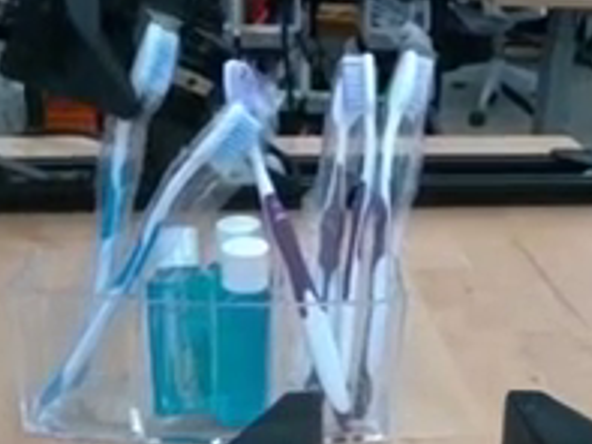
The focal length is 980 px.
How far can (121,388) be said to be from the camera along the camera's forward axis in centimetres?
48.1

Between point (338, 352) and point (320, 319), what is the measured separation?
0.019 meters

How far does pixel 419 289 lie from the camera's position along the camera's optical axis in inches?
24.77

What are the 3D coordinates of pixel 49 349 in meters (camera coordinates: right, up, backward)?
(-0.134, -0.070, -0.528)

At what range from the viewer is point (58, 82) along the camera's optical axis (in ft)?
1.543

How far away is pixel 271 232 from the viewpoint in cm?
46.3

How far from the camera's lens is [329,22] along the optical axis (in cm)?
240.9

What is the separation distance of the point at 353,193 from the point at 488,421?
0.137 m

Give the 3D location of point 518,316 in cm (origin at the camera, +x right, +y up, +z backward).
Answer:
(14.0, -6.0, -59.8)

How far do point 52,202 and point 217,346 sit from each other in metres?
0.319

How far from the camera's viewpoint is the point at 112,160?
455 millimetres

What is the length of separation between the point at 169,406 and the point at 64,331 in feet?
0.356

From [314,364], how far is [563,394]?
0.147 m

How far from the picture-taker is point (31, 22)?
47.1 cm

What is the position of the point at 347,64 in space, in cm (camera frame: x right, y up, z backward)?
(2.7, 8.0, -49.2)

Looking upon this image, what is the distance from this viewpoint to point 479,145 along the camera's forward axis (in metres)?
0.861

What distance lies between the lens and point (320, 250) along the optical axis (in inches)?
18.78
